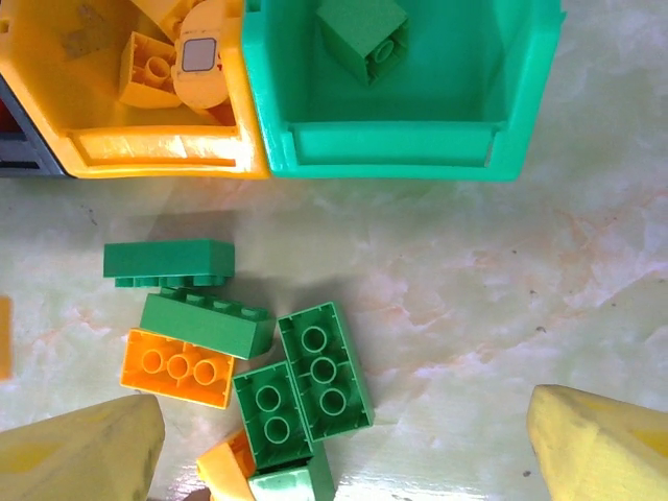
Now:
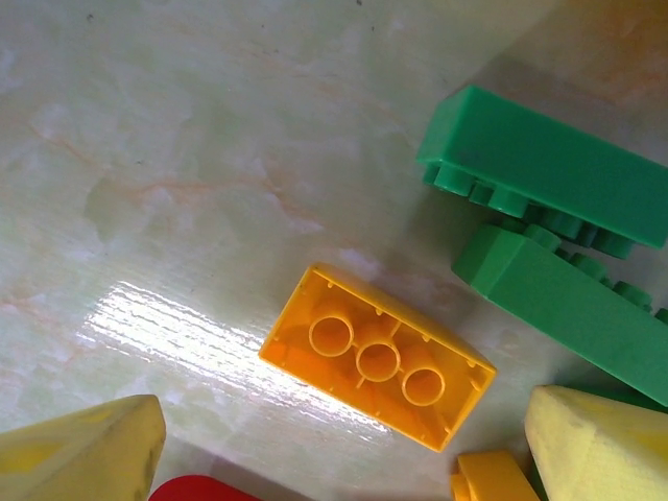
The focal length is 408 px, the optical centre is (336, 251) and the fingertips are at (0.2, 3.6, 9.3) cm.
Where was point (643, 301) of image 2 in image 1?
[210, 303]
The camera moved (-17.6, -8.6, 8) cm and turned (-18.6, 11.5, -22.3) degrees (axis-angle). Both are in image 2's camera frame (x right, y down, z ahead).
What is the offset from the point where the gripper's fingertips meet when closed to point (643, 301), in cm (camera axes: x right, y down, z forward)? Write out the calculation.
In image 1: (210, 303)
Lens distortion: small
Corrected for the turn = (210, 303) rotated by (18.6, -11.5, 22.3) degrees = (124, 94)
Disparity in x = 124 - 643 = -519 px
Pixels from centre = 124 - 336 = -212 px
Depth = (focal length · move right - pixels from centre · move ahead) / disparity = (408 · (-17.6) - (-212) · 8) / (-519) = (-7180.8 - (-1696)) / (-519) = -5484.8 / (-519) = 10.6 cm
Right of the camera = (x - centre x) · depth / focal length = (643 - 336) · 10.6 / 408 = 8.0 cm
Down from the camera = (y - centre y) · depth / focal length = (301 - 251) · 10.6 / 408 = 1.3 cm
From the fingertips = (right, down, depth) - fingertips = (8.0, 1.3, 10.6) - (0.2, 3.6, 9.3) = (7.8, -2.3, 1.3) cm
Is that point where the fingertips would close? no
